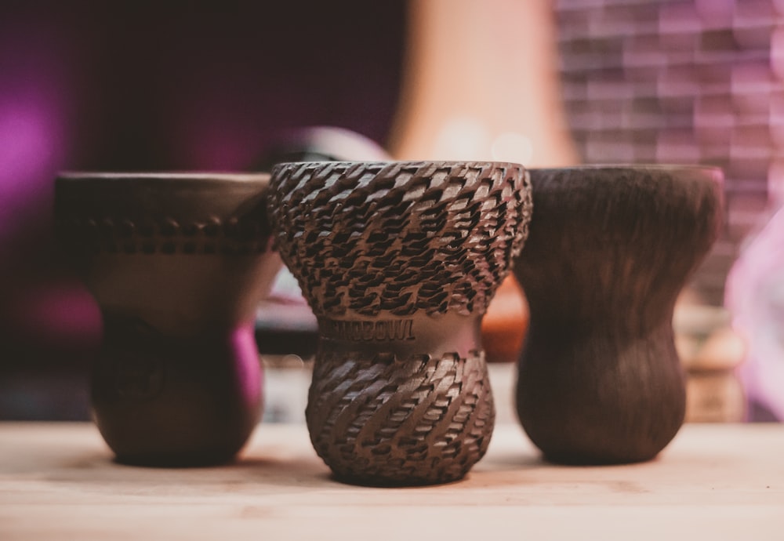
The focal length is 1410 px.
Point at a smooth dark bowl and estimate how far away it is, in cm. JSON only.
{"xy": [608, 306], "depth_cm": 47.6}
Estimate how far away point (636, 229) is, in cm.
46.2
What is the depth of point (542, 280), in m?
0.48
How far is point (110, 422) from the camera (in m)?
0.48
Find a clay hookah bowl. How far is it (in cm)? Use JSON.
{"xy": [401, 307], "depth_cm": 43.0}
